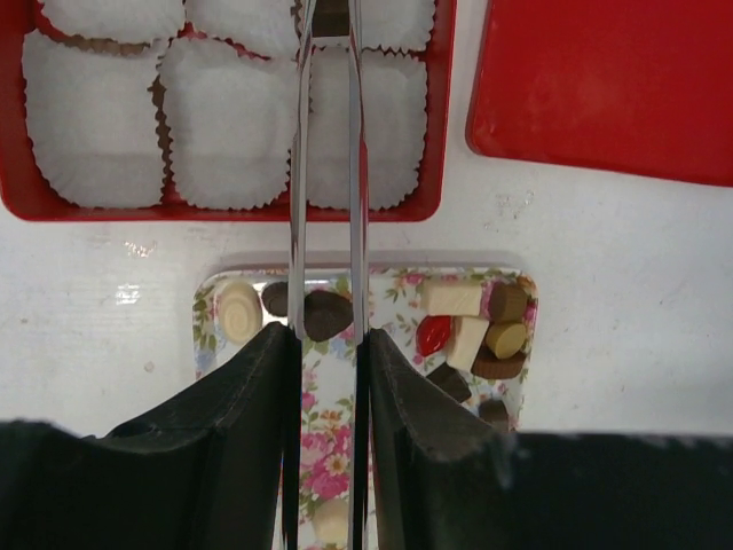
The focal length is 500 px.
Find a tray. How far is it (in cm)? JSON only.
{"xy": [396, 314], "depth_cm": 31.8}
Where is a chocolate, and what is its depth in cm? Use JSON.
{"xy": [447, 372], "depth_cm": 32.5}
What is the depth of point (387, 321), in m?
0.319
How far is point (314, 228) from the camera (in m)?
0.298
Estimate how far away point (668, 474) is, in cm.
3.1
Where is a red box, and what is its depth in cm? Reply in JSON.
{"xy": [22, 194], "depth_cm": 22.5}
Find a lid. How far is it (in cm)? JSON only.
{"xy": [636, 86], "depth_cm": 29.4}
